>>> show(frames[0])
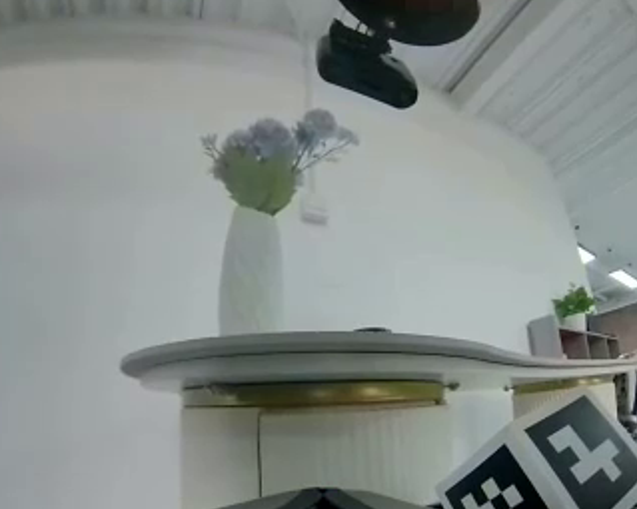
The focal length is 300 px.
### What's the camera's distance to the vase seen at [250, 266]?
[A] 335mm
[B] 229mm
[A] 335mm

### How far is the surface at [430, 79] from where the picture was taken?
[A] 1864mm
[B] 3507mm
[A] 1864mm

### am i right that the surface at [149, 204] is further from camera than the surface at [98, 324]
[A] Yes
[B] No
[A] Yes

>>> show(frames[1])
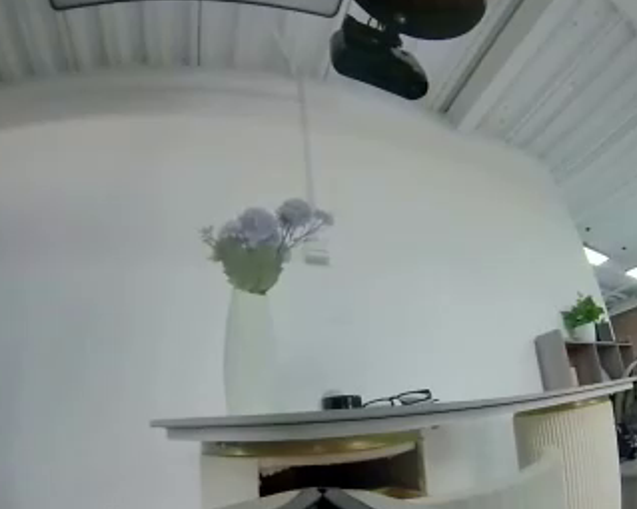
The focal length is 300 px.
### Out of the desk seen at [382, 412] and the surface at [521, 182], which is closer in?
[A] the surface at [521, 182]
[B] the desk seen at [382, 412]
[B] the desk seen at [382, 412]

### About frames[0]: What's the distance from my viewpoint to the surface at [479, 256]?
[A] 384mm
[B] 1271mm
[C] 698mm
[B] 1271mm

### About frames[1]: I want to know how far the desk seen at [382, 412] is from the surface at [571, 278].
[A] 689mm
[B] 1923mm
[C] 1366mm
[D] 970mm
[B] 1923mm

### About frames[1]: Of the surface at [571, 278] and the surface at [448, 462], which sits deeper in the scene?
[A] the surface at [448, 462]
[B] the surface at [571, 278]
[B] the surface at [571, 278]

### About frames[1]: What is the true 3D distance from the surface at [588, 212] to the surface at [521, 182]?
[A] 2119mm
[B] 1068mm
[A] 2119mm

